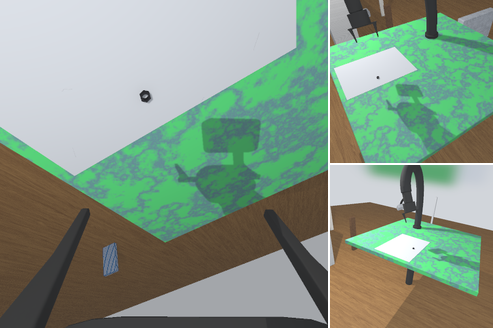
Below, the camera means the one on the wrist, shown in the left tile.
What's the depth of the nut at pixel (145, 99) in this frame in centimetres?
approximately 27.7cm
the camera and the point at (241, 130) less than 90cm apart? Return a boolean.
true
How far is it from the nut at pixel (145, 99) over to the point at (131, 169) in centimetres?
approximately 13.8cm
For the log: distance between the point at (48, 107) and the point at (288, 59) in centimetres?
approximately 32.4cm
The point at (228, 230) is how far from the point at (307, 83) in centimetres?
approximately 262.9cm
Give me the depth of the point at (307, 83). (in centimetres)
approximately 32.6cm
